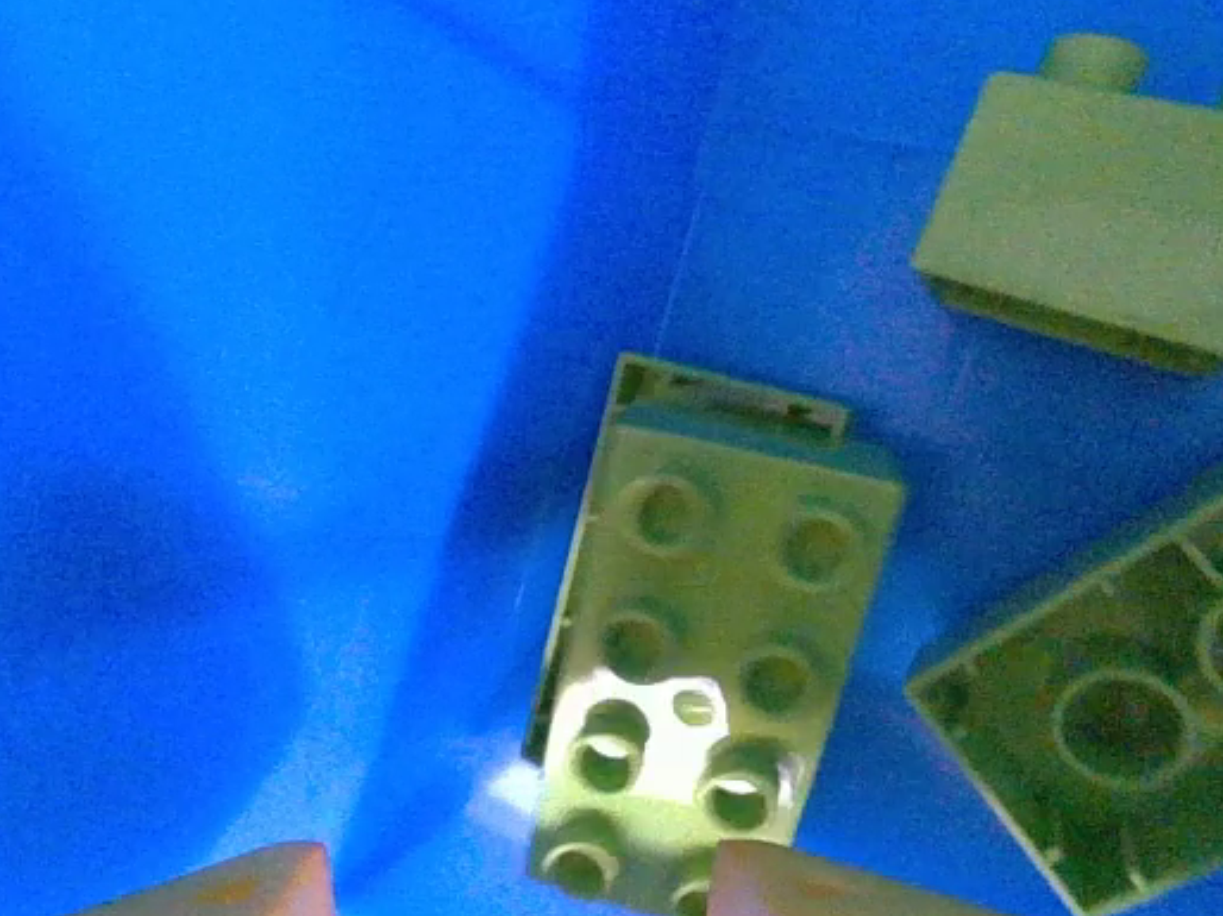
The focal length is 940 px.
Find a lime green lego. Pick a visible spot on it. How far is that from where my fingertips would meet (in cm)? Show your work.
Where the fingertips would meet: at (519, 888), depth ~ 9.3 cm
Lime green lego: at (715, 653), depth ~ 10.9 cm
Forward = object depth - fingertip depth = 10.9 - 9.3 = 1.6 cm
Right of the fingertips ~ 2.3 cm
Down from the fingertips ~ -2.2 cm
Total distance = sqrt(forward**2 + right**2 + down**2) = sqrt(1.6**2 + 2.3**2 + (-2.2)**2) = 3.6 cm
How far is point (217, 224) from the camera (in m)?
0.068
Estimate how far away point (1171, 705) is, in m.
0.097
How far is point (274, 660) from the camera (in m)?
0.091
